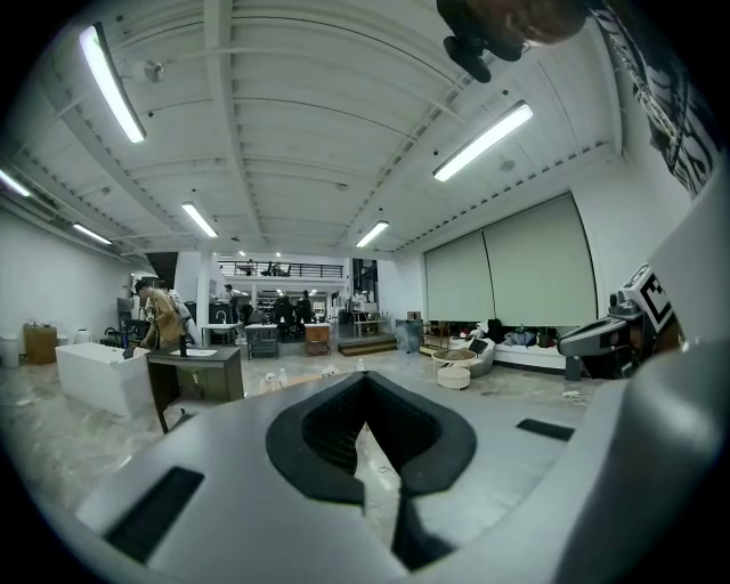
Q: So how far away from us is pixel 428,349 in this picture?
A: Pixel 428,349 appears at a camera distance of 370.7 centimetres.
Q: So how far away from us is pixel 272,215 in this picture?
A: Pixel 272,215 appears at a camera distance of 286.3 centimetres.
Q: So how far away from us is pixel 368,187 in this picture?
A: Pixel 368,187 appears at a camera distance of 234.1 centimetres.
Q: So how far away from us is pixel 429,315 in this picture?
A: Pixel 429,315 appears at a camera distance of 438.8 centimetres.
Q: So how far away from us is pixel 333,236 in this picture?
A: Pixel 333,236 appears at a camera distance of 409.2 centimetres.
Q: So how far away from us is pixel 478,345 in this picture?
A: Pixel 478,345 appears at a camera distance of 262.2 centimetres.
